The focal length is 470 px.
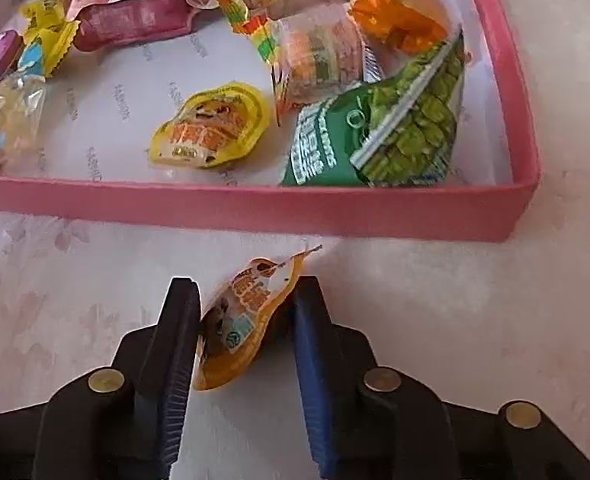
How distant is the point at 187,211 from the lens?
13.2 cm

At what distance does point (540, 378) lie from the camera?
0.375 ft

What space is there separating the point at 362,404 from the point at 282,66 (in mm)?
121

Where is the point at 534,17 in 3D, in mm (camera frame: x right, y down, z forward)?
(116, -98, 181)

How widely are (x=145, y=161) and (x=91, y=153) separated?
0.083 ft

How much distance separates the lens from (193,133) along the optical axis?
0.464ft

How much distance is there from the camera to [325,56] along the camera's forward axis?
5.96 inches

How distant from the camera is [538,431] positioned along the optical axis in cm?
6.6

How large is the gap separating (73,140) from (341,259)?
118 mm

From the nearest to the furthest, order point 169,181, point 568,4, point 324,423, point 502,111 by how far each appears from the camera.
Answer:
point 324,423 < point 502,111 < point 169,181 < point 568,4

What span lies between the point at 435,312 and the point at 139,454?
0.292ft

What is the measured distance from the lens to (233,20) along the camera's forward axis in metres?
0.173

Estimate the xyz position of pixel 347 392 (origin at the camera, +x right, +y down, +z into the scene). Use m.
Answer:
(0.009, 0.027, 0.080)

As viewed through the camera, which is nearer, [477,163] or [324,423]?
[324,423]

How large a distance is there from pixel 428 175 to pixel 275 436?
2.99 inches

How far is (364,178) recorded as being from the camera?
0.361 ft

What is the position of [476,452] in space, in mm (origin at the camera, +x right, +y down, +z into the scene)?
(30, 35, 68)

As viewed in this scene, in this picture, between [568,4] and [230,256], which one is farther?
[568,4]

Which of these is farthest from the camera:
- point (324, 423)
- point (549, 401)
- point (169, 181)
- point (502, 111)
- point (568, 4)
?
point (568, 4)

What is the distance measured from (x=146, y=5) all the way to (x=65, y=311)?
0.132 m

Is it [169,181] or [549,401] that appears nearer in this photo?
[549,401]

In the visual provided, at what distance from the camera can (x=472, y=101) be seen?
158 millimetres

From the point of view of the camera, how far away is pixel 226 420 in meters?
0.120
